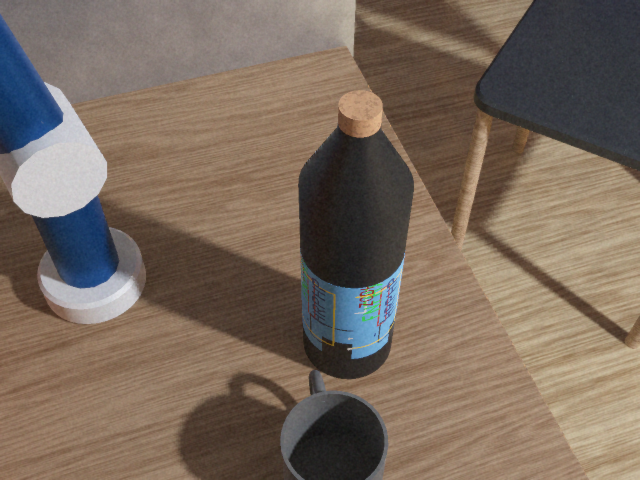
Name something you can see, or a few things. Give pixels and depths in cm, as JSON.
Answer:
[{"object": "bottle", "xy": [353, 241], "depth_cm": 57.1}]

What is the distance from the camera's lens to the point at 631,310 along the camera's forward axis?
60.40 inches

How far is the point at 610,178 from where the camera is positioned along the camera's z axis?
1751 mm

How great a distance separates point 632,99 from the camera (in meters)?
1.235

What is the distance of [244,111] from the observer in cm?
97.2

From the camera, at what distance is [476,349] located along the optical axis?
0.763 meters

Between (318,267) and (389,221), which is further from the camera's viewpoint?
(318,267)

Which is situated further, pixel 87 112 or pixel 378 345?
pixel 87 112

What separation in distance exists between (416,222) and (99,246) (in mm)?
343

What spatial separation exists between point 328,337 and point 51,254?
27.7 centimetres

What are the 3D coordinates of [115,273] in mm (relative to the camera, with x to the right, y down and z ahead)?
(-205, 34, 776)

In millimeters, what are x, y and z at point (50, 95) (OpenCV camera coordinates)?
(-214, -115, 612)

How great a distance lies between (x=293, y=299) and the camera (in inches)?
31.44

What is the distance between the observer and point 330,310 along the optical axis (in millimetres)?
653

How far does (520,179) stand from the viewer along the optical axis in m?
1.749

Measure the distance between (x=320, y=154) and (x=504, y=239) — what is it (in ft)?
3.787

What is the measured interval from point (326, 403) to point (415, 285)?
20.2cm

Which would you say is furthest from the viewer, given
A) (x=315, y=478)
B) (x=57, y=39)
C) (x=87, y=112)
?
(x=87, y=112)
